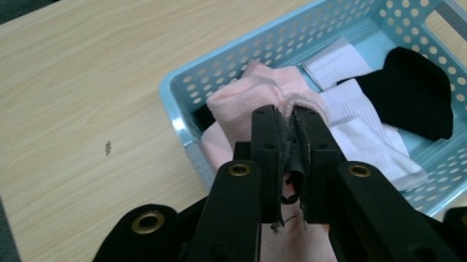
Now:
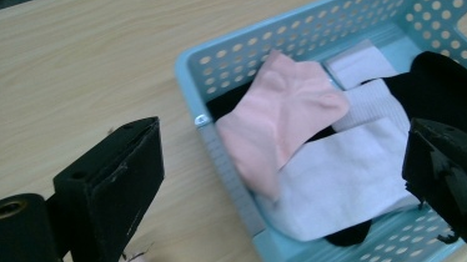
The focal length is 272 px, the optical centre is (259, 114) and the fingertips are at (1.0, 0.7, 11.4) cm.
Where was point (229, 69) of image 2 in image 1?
[211, 82]
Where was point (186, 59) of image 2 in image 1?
[169, 81]
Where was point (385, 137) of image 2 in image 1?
[356, 136]
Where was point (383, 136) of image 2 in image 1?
[355, 135]
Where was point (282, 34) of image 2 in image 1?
[258, 46]
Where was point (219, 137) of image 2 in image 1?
[204, 154]
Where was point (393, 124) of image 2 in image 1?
[364, 123]
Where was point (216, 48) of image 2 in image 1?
[196, 68]
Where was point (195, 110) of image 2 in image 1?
[179, 131]
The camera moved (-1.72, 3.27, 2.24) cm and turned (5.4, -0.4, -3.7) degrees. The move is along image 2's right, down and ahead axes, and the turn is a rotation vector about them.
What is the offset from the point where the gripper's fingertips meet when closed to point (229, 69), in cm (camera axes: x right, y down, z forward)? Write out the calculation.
Same point in image 1: (211, 82)
Lens distortion: small
Corrected for the turn = (211, 82) rotated by (-5.4, 0.4, 3.7) degrees = (215, 105)
Parallax in y = 105 - 69 = 36 px
Pixels from centre = 105 - 114 = -9 px
Depth = (focal length * move down - pixels from centre * move ahead) / parallax = (272 * 3.27 - (-9) * 2.24) / 36 = (889.44 - (-20.16)) / 36 = 909.6 / 36 = 25.3 cm
Right of the camera = (x - centre x) * depth / focal length = (229 - 259) * 25.3 / 272 = -2.8 cm
Down from the camera = (y - centre y) * depth / focal length = (69 - 114) * 25.3 / 272 = -4.2 cm
Offset = (right, down, depth) - fingertips = (-2.8, -4.2, 25.3) - (1.0, 0.7, 11.4) = (-3.8, -4.9, 13.9) cm
Between the fingers? no
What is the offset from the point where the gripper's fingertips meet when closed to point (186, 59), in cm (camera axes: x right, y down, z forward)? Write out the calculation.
Same point in image 1: (169, 81)
Lens distortion: small
Corrected for the turn = (169, 81) rotated by (-5.4, 0.4, 3.7) degrees = (173, 101)
Parallax in y = 101 - 59 = 42 px
Pixels from centre = 101 - 114 = -13 px
Depth = (focal length * move down - pixels from centre * move ahead) / parallax = (272 * 3.27 - (-13) * 2.24) / 42 = (889.44 - (-29.12)) / 42 = 918.56 / 42 = 21.9 cm
Right of the camera = (x - centre x) * depth / focal length = (186 - 259) * 21.9 / 272 = -5.9 cm
Down from the camera = (y - centre y) * depth / focal length = (59 - 114) * 21.9 / 272 = -4.4 cm
Offset = (right, down, depth) - fingertips = (-5.9, -4.4, 21.9) - (1.0, 0.7, 11.4) = (-6.9, -5.1, 10.5) cm
Between the fingers? no
